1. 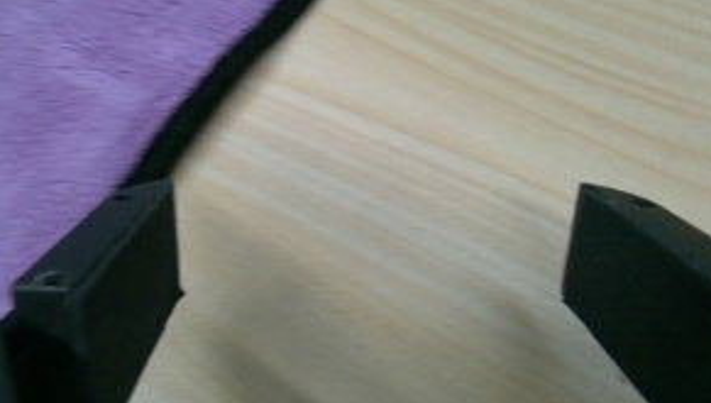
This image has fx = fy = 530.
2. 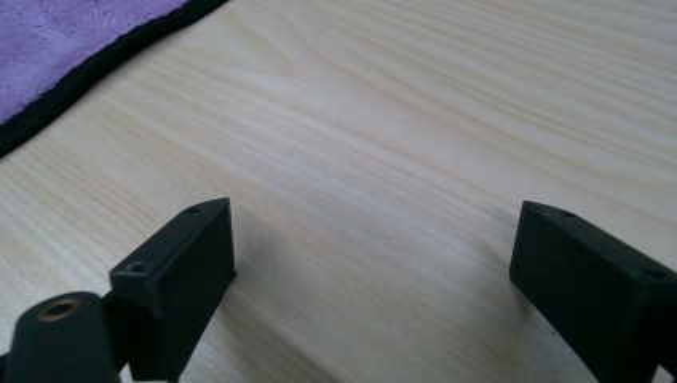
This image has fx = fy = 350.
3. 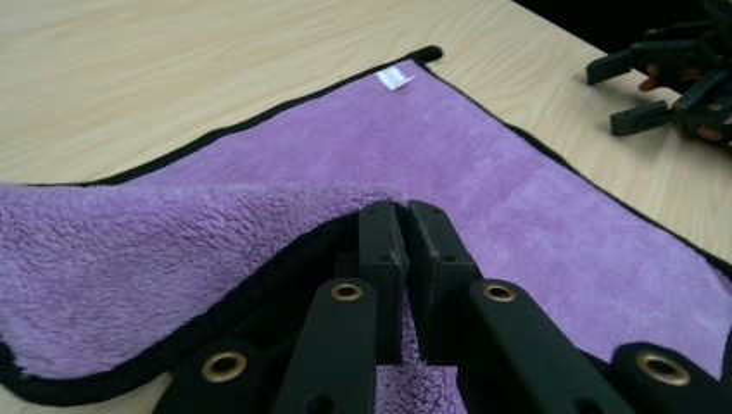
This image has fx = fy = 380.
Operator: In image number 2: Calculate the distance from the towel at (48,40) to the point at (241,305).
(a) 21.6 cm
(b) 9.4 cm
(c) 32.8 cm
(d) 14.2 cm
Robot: (d) 14.2 cm
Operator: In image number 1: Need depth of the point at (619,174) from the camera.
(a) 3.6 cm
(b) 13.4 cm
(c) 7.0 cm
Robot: (b) 13.4 cm
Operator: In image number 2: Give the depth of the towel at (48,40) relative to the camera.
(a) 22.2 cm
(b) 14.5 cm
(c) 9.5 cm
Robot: (b) 14.5 cm
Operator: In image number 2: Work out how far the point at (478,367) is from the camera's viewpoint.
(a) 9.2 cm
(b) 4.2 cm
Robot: (a) 9.2 cm
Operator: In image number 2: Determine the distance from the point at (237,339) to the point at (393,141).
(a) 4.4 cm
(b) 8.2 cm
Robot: (b) 8.2 cm
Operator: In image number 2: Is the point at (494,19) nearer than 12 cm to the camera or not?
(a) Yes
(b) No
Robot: (b) No
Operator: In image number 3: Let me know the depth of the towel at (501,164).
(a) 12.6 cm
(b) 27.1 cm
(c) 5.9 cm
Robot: (b) 27.1 cm
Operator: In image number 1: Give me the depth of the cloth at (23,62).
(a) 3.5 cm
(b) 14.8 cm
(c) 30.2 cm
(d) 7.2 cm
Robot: (b) 14.8 cm
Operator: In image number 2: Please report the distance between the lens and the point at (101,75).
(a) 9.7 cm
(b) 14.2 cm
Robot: (b) 14.2 cm
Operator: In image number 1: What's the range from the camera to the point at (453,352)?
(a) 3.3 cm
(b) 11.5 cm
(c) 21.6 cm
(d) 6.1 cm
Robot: (b) 11.5 cm
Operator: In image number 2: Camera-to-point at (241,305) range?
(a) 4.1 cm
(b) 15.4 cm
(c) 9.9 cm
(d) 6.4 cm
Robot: (c) 9.9 cm
